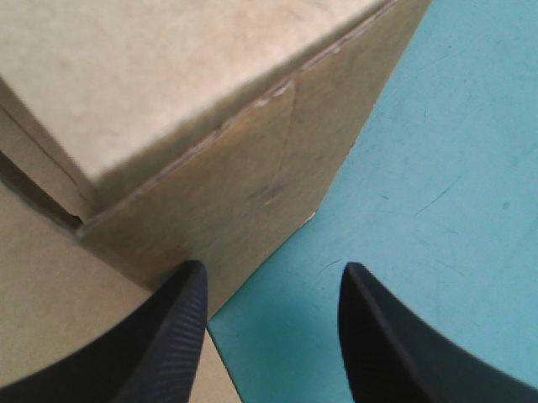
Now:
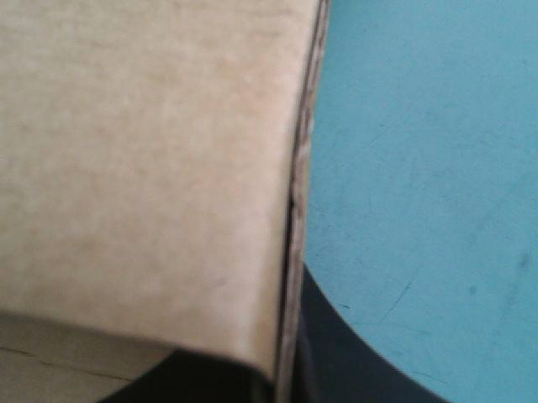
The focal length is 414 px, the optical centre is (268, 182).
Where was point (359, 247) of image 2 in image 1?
[407, 151]
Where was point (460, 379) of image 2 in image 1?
[477, 275]
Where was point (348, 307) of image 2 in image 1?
[387, 199]
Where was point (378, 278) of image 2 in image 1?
[419, 180]
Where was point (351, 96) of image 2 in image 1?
[426, 16]
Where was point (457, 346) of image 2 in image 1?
[481, 248]
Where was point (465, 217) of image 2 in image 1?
[513, 141]
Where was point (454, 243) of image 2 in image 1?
[497, 162]
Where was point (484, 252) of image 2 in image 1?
[524, 174]
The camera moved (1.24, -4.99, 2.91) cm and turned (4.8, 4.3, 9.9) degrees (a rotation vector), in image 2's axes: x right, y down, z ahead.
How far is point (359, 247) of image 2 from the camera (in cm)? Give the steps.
Match in image 1: (407, 151)
Lens distortion: small
With the camera's turn undone = (407, 151) rotated by (-4.8, -4.3, -9.9) degrees = (369, 166)
Shift in y = 166 − 247 = -81 px
Pixels from centre = 166 − 182 = -16 px
Depth = (focal length × move down − pixels from centre × move ahead) ÷ shift = (414 × (-4.99) − (-16) × 2.91) ÷ (-81) = (-2065.86 − (-46.56)) ÷ (-81) = -2019.3 ÷ (-81) = 24.9 cm
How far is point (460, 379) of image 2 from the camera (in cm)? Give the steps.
Match in image 1: (477, 275)
Lens distortion: small
With the camera's turn undone = (477, 275) rotated by (-4.8, -4.3, -9.9) degrees = (458, 274)
Shift in y = 274 − 379 = -105 px
Pixels from centre = 274 − 182 = 92 px
Depth = (focal length × move down − pixels from centre × move ahead) ÷ shift = (414 × (-4.99) − 92 × 2.91) ÷ (-105) = (-2065.86 − 267.72) ÷ (-105) = -2333.58 ÷ (-105) = 22.2 cm
